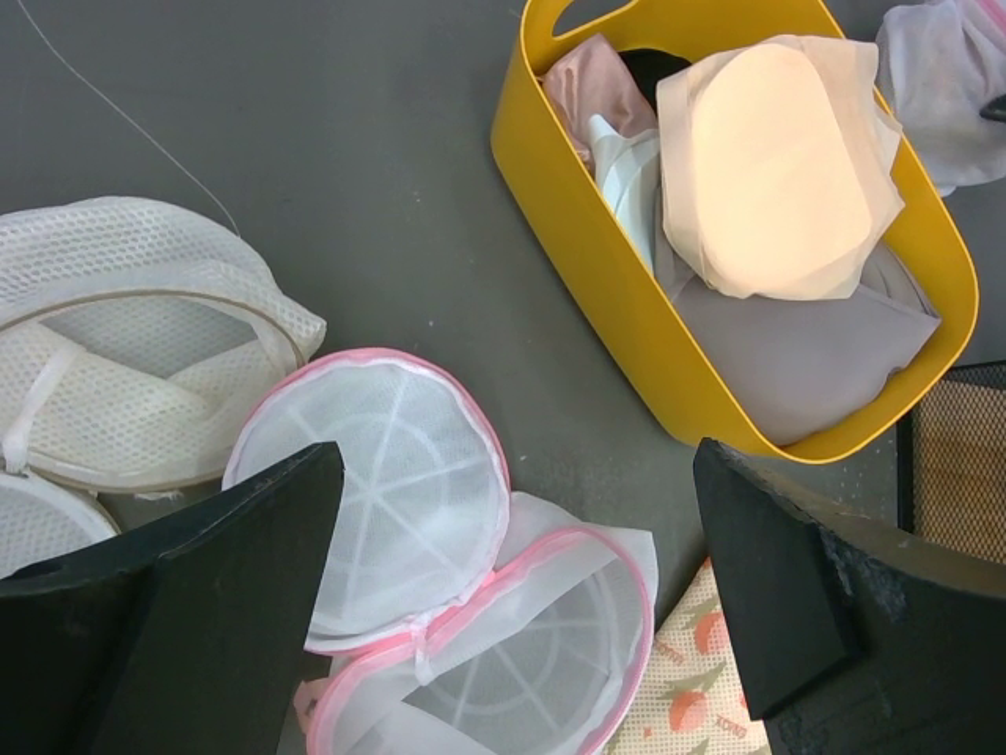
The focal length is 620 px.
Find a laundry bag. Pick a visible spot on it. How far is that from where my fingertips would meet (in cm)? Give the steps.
Where the fingertips would meet: pixel (514, 457), depth ≈ 14.9 cm
Laundry bag: pixel (148, 326), depth ≈ 33.9 cm
Forward = object depth - fingertip depth = 33.9 - 14.9 = 19.0 cm
Right of the fingertips ≈ -20.2 cm
Down from the fingertips ≈ -4.8 cm
Total distance = √(forward² + right² + down²) = √(19.0² + (-20.2)² + (-4.8)²) = 28.1 cm
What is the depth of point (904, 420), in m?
0.496
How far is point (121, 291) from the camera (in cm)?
27.6
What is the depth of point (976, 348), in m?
0.534
